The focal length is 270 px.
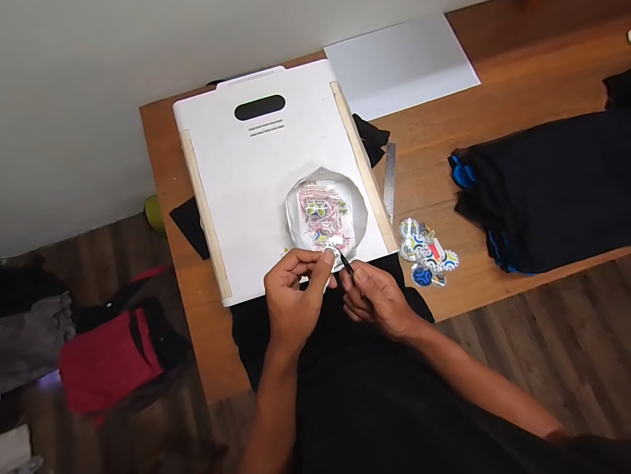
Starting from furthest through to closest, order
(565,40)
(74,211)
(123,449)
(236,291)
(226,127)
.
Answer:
(74,211) → (123,449) → (565,40) → (226,127) → (236,291)

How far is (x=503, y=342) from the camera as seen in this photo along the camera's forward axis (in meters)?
1.430

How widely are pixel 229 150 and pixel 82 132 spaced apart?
1524mm

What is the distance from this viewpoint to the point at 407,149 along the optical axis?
79.5 cm

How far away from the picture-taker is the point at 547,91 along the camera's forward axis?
2.690 feet

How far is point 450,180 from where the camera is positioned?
772 mm

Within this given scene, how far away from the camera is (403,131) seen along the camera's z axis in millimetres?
799

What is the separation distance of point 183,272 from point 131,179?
145.1 cm

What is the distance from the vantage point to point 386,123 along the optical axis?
799mm

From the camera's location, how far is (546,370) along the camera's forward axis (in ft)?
4.618

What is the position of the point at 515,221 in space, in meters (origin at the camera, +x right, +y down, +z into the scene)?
(0.484, -0.038, 0.642)

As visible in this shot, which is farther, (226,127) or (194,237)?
(194,237)

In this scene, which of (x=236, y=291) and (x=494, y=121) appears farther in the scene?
(x=494, y=121)

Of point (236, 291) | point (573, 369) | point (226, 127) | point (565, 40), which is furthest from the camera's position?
point (573, 369)

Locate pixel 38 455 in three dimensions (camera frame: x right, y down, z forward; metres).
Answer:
(-1.411, 1.110, 1.351)

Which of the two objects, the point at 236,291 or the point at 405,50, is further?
the point at 405,50

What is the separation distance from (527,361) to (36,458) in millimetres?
2570

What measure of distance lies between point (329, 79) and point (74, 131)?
165.8 centimetres

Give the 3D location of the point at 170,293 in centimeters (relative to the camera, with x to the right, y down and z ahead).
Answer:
(-53.7, 21.0, 98.3)

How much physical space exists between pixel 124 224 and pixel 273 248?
4.847 feet

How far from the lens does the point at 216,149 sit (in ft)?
2.027

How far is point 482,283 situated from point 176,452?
159.4cm

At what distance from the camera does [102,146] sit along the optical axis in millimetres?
1629
